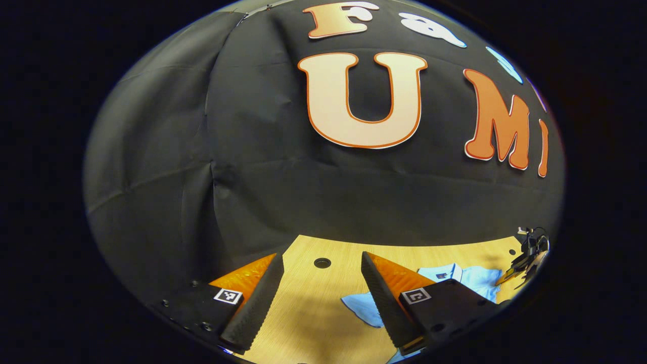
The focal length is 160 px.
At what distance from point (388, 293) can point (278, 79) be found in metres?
0.59

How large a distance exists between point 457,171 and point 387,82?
1.078 ft

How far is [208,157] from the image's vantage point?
0.41 meters

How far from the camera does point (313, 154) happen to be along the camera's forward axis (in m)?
0.46

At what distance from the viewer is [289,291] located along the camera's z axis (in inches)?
13.46

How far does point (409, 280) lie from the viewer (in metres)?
0.08

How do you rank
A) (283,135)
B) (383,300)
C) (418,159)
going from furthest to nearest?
(283,135) → (418,159) → (383,300)

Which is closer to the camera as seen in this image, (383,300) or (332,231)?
(383,300)

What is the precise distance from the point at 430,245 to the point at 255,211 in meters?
0.66

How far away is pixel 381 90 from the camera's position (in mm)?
319

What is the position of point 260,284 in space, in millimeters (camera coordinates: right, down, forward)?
(-43, 78, 87)

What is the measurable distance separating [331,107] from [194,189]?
485 millimetres

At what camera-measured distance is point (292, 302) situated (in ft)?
1.00

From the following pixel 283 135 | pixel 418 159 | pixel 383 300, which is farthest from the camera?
pixel 283 135

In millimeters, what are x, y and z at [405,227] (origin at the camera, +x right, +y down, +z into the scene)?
(266, 152, 459)

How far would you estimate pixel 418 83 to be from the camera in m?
0.27

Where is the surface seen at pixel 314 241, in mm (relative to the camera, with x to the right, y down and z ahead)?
(-32, 236, 576)

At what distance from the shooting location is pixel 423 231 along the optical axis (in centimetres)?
44.4

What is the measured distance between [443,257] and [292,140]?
0.69m

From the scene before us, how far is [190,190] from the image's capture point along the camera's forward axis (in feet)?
1.21

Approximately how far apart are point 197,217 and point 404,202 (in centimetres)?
63.9

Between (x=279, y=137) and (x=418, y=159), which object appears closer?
(x=418, y=159)
